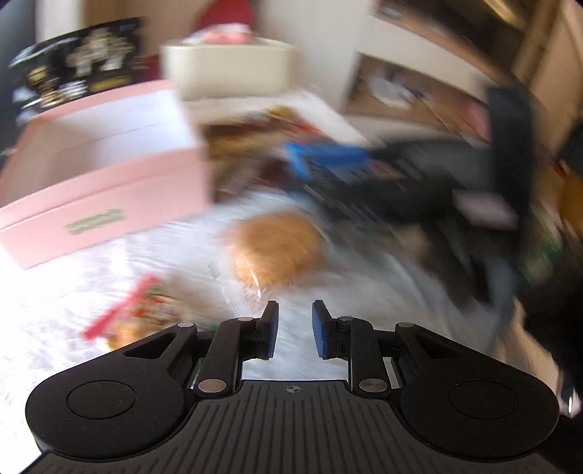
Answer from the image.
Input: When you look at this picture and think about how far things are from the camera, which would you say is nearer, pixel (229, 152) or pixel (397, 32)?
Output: pixel (229, 152)
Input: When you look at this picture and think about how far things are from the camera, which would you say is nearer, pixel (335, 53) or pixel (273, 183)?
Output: pixel (273, 183)
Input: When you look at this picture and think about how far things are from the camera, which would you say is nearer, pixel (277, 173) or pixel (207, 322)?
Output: pixel (207, 322)
